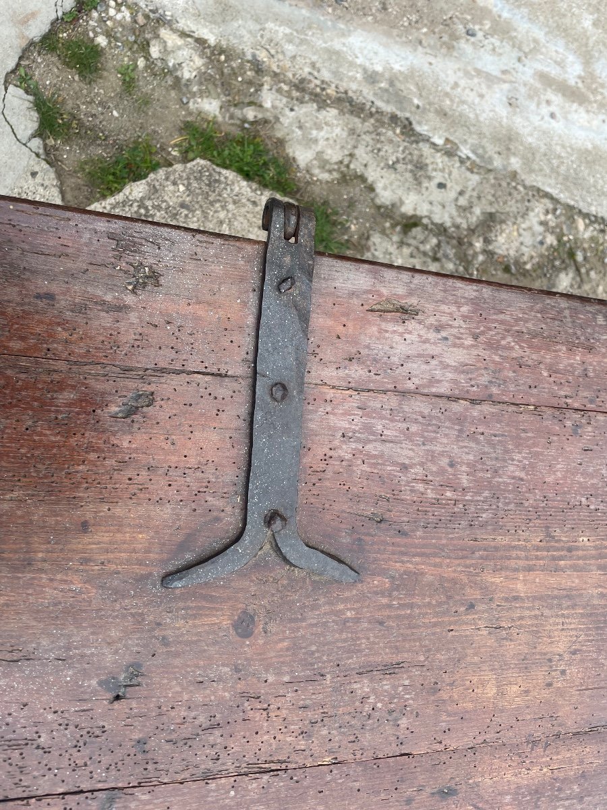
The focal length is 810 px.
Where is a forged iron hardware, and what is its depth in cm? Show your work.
Position in the image: (276, 408)
Edge pixels: (240, 567), (292, 204)
Apparent size = √((292 - 240)² + (567 - 204)²) = 367 px
True size ≈ 22.5 cm
Distance from the camera = focal length × true size / apparent size = 810 × 22.5 / 367 = 49.7 cm
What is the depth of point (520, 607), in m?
0.550
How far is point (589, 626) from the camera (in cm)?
56.3
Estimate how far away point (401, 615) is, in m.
0.529
